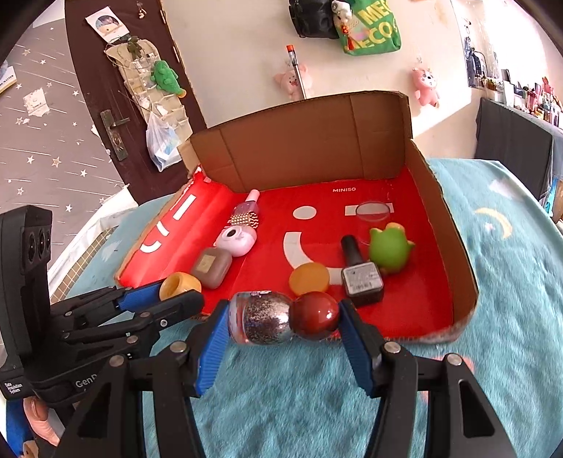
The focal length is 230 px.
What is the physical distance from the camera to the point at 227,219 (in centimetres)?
35.7

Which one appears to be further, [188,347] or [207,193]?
[207,193]

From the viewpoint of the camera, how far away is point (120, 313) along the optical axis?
0.146m

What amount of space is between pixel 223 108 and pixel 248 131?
1.229 meters

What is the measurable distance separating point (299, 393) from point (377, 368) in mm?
111

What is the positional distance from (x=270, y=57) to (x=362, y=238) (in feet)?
4.278

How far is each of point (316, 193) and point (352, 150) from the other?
0.288 feet

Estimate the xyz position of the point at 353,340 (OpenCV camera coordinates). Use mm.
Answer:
(30, 46, 81)

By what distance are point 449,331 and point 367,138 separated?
27.0cm

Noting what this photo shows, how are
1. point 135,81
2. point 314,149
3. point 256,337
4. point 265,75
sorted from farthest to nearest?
point 265,75
point 135,81
point 314,149
point 256,337

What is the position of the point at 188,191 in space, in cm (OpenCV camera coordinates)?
(-16.2, -6.8, 36.4)

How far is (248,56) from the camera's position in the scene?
1.046 metres

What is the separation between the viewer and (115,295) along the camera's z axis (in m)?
0.146

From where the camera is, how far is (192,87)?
122.1 centimetres

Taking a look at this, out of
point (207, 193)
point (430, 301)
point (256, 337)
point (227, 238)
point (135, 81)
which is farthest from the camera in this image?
point (135, 81)

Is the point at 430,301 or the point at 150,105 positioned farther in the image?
the point at 150,105

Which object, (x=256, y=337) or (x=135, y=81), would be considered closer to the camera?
(x=256, y=337)

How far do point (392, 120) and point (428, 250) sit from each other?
18.7 cm

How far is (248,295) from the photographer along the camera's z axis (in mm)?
112

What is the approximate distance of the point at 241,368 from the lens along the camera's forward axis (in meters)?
0.167

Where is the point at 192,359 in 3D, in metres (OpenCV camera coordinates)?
(-0.032, 0.046, 0.065)

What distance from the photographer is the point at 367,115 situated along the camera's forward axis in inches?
10.39

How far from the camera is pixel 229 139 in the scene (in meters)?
0.349
